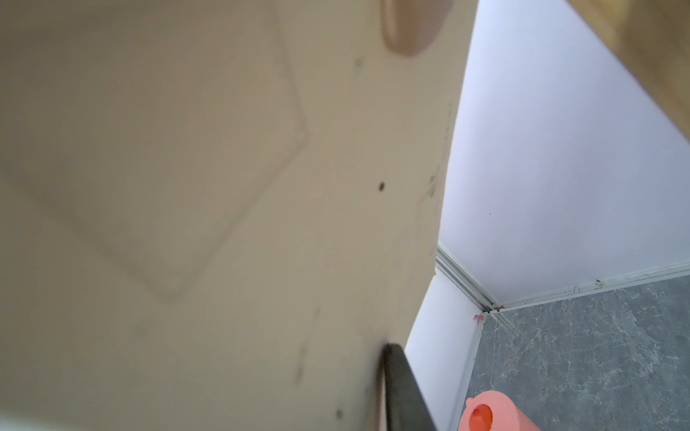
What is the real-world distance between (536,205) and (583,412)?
0.968ft

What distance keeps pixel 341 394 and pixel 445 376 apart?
650mm

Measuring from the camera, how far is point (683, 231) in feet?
1.192

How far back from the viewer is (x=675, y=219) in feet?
1.189

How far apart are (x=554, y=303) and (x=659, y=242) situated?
19.8cm

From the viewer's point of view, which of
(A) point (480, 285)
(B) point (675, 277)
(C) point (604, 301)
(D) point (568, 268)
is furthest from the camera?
(A) point (480, 285)

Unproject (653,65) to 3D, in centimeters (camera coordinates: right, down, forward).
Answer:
(8.0, -3.6, 6.4)

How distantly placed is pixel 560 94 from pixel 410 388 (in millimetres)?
460

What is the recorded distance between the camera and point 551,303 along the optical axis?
0.535 meters

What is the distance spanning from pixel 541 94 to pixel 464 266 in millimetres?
404

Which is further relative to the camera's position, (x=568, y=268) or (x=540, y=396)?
(x=568, y=268)

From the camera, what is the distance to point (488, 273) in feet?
2.058

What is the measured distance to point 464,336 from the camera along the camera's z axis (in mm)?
664

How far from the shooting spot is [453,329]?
663 millimetres

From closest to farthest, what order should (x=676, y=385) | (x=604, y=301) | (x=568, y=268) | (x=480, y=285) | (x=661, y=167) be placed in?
(x=676, y=385) → (x=661, y=167) → (x=604, y=301) → (x=568, y=268) → (x=480, y=285)

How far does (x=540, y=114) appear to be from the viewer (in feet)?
1.283

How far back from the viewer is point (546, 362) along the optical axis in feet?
1.527

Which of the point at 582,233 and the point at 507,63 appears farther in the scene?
the point at 582,233

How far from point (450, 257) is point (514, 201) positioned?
0.745ft

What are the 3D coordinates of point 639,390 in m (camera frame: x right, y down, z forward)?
(0.383, 0.213, 0.335)

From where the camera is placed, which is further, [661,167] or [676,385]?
[661,167]

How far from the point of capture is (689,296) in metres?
0.350

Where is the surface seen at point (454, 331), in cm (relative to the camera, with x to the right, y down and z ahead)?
(26.8, 26.3, 66.1)
